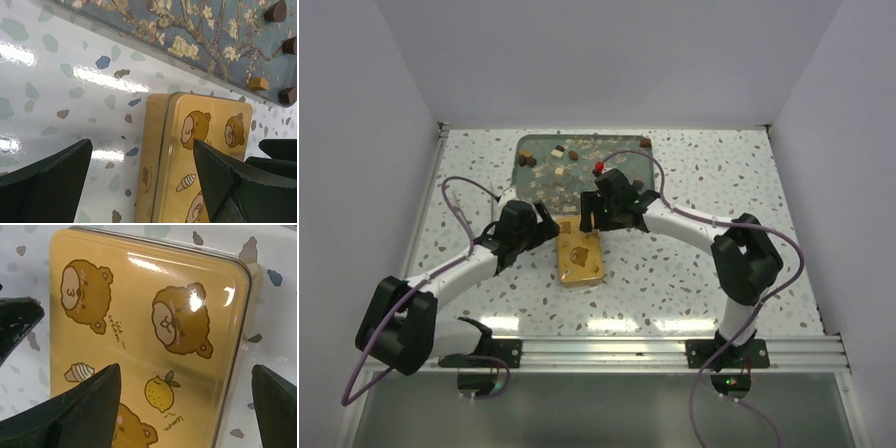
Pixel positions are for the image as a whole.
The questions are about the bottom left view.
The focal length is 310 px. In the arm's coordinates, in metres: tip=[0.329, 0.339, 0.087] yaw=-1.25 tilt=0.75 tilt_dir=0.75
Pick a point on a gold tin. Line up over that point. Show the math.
Gold tin: pixel (166, 369)
Where the gripper would land: (198, 362)
Error right in the image ≈ -0.018 m
Error up in the image ≈ -0.007 m
Image right, in the arm's axes = (cos(yaw), sin(yaw)) = (cos(-1.25), sin(-1.25)) = (0.315, -0.949)
Image up, in the arm's axes = (-sin(yaw), cos(yaw)) = (0.949, 0.315)
Move = error right × image right + error up × image up = -0.018 × (0.315, -0.949) + (-0.007) × (0.949, 0.315) = (-0.012, 0.015) m
Goal = tip + move = (0.329, 0.339) + (-0.012, 0.015) = (0.317, 0.354) m
Distance to move = √((-0.012)² + 0.015²) = 0.019 m
Lined up before moving (within 0.02 m)? 0.019 < 0.02, so yes
